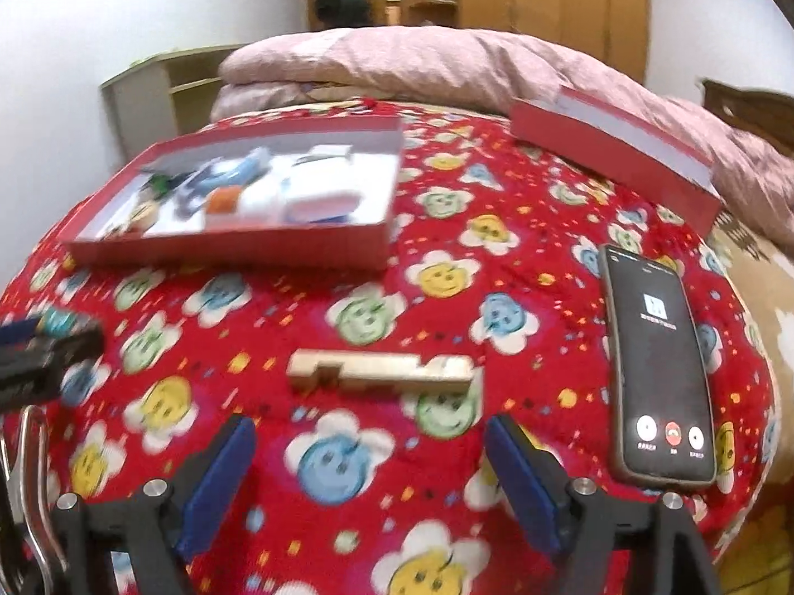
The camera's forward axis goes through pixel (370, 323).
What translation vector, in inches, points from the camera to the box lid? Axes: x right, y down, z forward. (10.2, -7.4, 10.6)
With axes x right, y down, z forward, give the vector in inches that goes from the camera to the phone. (6.1, 0.8, 5.6)
